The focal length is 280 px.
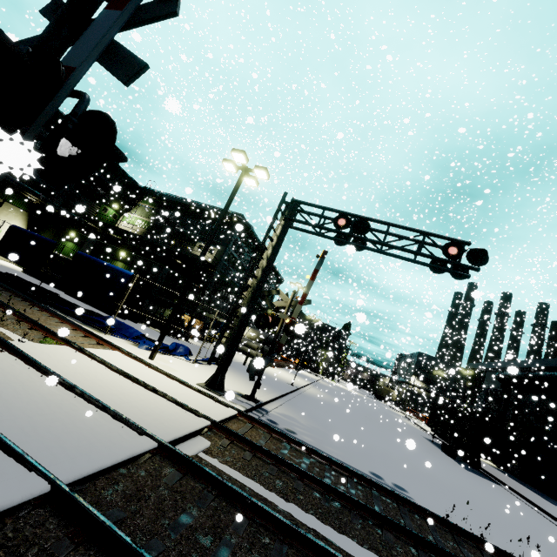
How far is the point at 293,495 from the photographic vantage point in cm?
598

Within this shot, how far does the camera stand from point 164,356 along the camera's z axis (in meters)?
13.4

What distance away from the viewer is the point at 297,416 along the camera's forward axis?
13.9 m

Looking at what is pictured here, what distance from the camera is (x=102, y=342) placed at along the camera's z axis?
432 inches

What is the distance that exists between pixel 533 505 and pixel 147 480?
909 inches

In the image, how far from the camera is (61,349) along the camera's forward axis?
27.1 feet

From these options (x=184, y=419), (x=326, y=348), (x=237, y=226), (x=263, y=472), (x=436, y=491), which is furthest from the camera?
(x=326, y=348)

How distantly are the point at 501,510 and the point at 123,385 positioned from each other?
16819 mm

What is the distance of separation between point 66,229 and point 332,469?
31.2 m

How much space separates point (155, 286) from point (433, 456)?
967 inches

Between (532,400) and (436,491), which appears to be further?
(532,400)

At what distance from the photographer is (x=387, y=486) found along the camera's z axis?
9.28 m

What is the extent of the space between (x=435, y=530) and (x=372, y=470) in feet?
11.0

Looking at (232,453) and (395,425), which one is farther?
(395,425)

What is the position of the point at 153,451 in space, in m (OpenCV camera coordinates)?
(-2.26, 3.13, 5.05)

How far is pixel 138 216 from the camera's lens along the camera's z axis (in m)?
36.5

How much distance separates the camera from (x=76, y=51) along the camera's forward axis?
2289mm

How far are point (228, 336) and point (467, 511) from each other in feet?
36.4

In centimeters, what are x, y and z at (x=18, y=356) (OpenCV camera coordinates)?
(-600, 180, 644)

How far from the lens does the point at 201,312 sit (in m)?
31.9

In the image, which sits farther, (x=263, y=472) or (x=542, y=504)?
(x=542, y=504)

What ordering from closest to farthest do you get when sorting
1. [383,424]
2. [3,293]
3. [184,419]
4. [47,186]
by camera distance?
[184,419] → [3,293] → [383,424] → [47,186]

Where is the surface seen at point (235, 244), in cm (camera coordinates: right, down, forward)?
(-533, -414, 3444)
